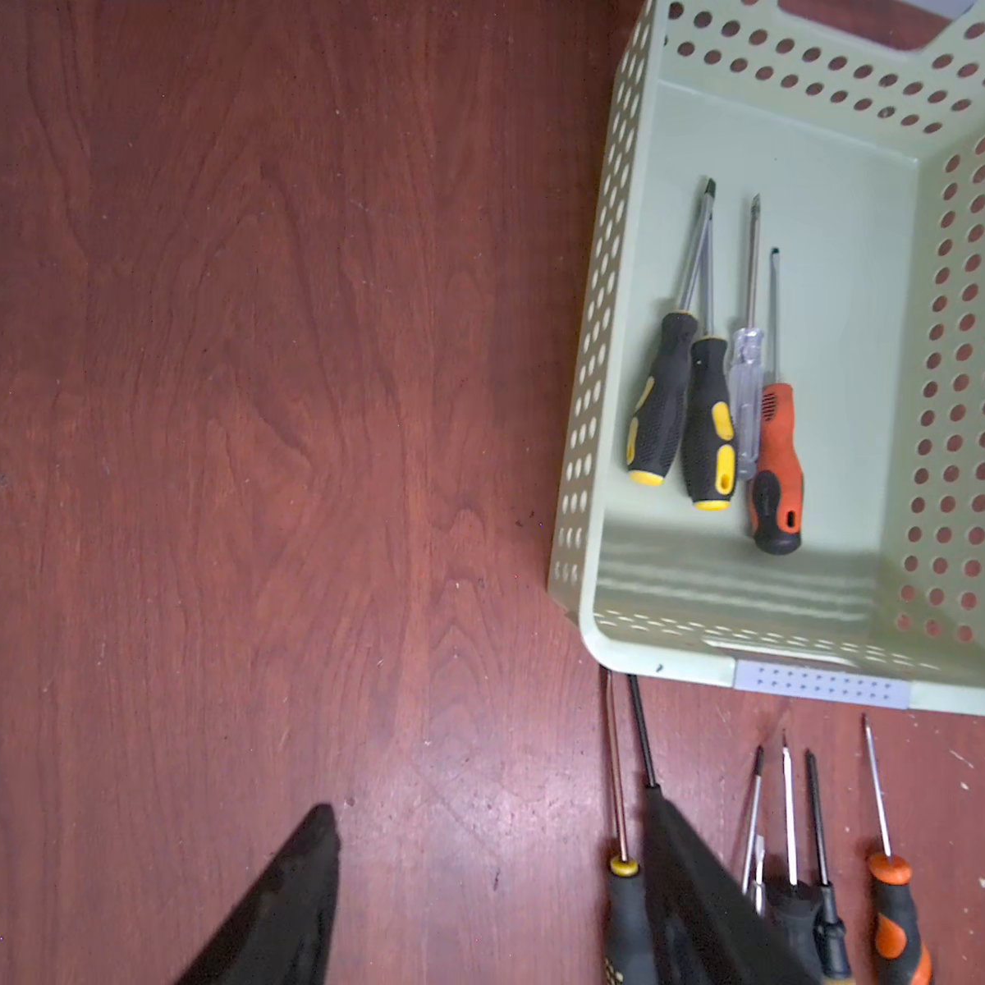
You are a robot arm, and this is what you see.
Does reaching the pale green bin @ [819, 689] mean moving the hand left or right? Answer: right
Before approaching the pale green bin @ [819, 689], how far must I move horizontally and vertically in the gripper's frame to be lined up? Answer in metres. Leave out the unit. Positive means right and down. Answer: (0.128, 0.075)
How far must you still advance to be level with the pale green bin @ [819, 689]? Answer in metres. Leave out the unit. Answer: 0.103
